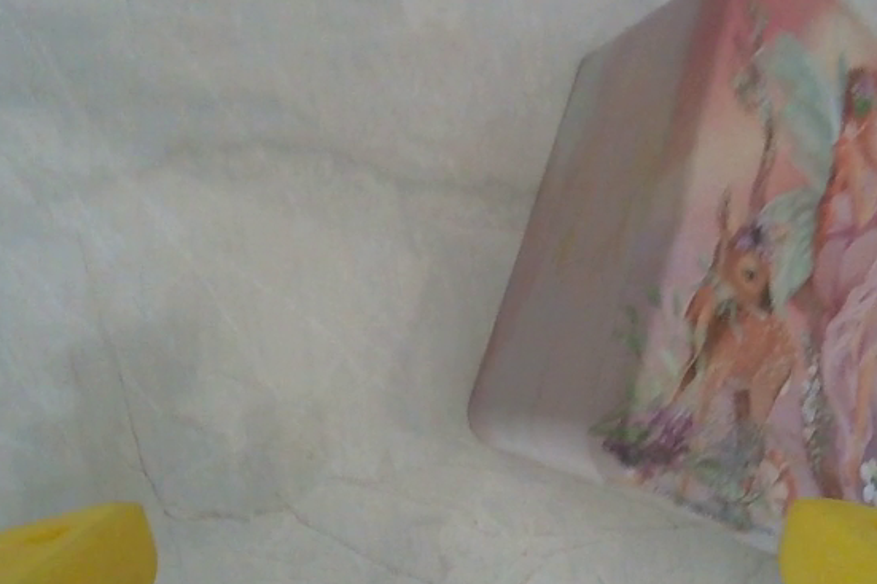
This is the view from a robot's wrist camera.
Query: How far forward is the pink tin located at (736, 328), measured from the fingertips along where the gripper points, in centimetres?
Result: 8.3 cm
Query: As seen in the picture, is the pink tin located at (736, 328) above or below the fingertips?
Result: Above
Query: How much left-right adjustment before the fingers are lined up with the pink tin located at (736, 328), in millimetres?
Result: Right by 76 mm
